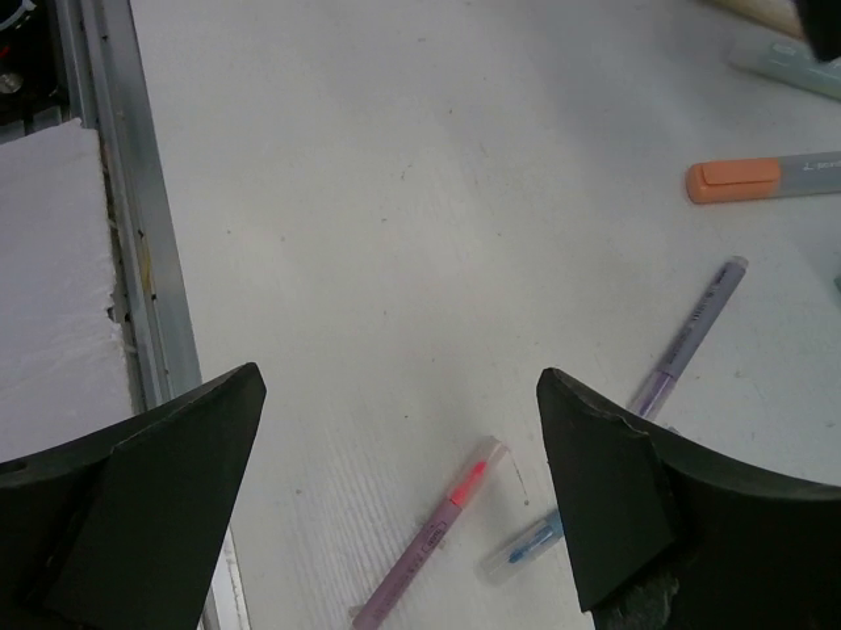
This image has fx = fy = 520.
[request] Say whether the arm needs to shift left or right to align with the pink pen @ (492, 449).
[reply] right
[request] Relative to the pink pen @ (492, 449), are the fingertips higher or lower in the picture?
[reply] higher
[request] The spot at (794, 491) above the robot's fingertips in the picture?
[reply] no
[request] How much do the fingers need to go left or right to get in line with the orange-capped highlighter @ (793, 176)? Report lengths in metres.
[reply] right by 0.215 meters
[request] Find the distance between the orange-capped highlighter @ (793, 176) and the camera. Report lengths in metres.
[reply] 0.286 meters
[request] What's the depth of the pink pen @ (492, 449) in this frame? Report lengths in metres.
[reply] 0.270 meters
